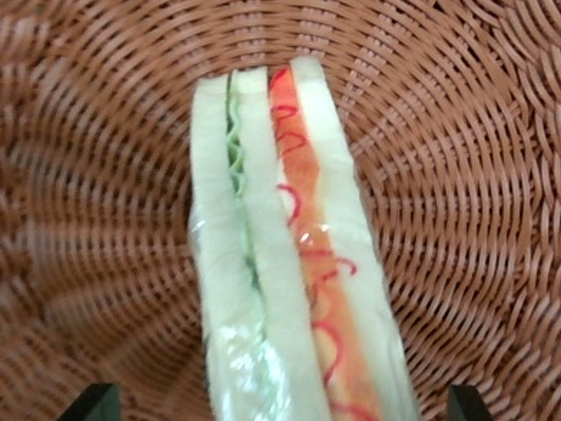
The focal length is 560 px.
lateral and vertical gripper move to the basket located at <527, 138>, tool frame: Right by 95 mm and up by 73 mm
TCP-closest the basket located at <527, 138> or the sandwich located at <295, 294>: The sandwich
